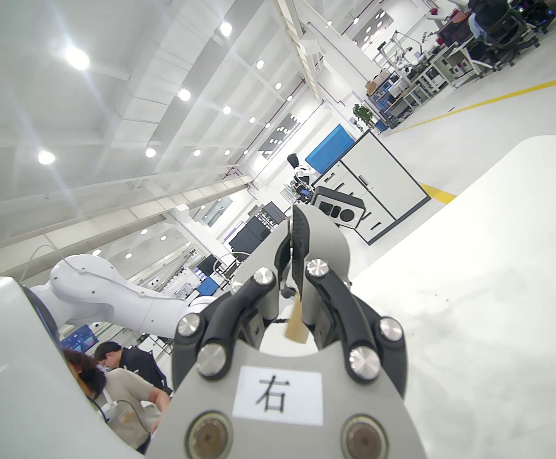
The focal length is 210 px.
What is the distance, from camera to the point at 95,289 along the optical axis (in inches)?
16.31

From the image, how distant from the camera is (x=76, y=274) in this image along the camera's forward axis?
39.6 cm

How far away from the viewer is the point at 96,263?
437 mm

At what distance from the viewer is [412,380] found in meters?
0.24

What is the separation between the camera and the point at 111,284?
441 mm

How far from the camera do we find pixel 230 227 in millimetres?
7238

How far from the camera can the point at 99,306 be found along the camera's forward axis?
16.72 inches
